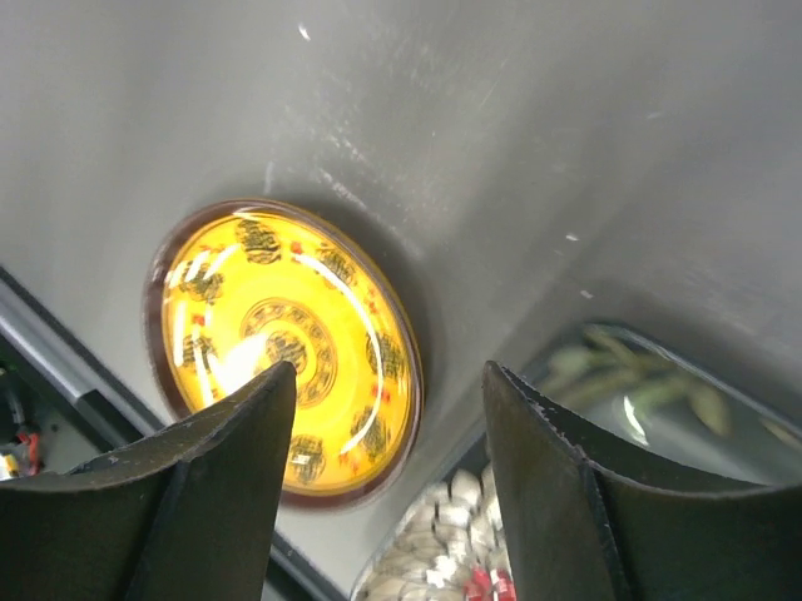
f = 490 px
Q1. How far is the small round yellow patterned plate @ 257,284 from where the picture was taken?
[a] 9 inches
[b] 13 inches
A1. a

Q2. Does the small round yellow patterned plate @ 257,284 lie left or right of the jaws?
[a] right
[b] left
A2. b

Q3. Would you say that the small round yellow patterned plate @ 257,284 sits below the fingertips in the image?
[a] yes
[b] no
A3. b

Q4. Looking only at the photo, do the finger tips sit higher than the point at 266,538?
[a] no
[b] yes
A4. b

